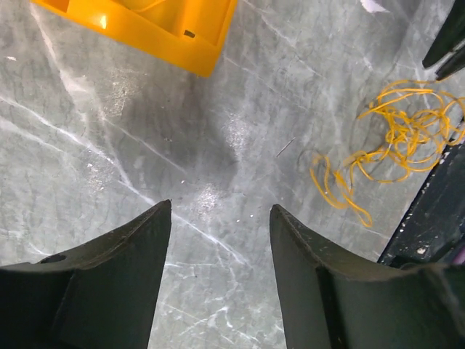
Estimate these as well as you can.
**Question:** Is the yellow plastic bin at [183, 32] left or right of the robot hand?
**Answer:** left

**Question:** What is the depth gap between the gripper fingertips and the yellow plastic bin, along the approach direction only? No need to be exact.
**Answer:** 4 cm

